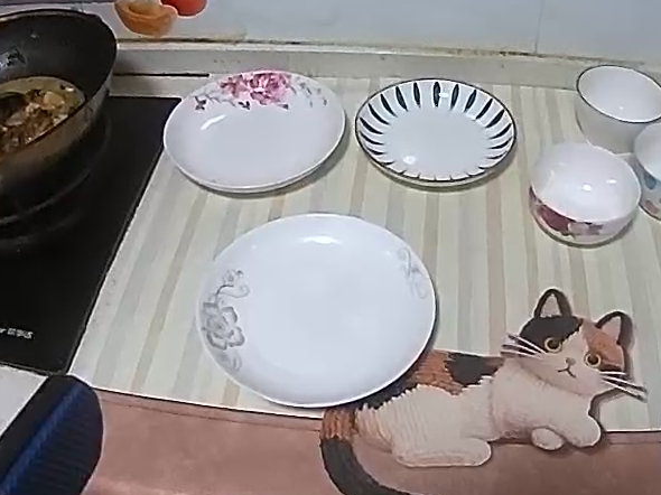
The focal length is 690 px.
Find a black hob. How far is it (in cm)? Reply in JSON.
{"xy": [17, 280], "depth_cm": 66.2}
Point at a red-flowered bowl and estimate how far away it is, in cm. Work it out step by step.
Pixel: (584, 192)
Endpoints: (532, 173), (633, 217)
Apparent size = √((633 - 532)² + (217 - 173)²) = 110 px
True size ≈ 11.8 cm
Depth = focal length × true size / apparent size = 690 × 11.8 / 110 = 74.0 cm
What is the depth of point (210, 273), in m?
0.651
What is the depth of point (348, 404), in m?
0.577
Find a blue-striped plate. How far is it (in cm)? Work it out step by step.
Pixel: (436, 131)
Endpoints: (355, 134), (517, 134)
Apparent size = 517 - 355 = 162 px
True size ≈ 19.4 cm
Depth = focal length × true size / apparent size = 690 × 19.4 / 162 = 82.6 cm
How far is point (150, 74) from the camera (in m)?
0.933
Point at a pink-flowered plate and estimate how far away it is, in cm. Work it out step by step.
Pixel: (253, 131)
Endpoints: (163, 136), (346, 128)
Apparent size = √((346 - 163)² + (136 - 128)²) = 183 px
True size ≈ 22.4 cm
Depth = focal length × true size / apparent size = 690 × 22.4 / 183 = 84.5 cm
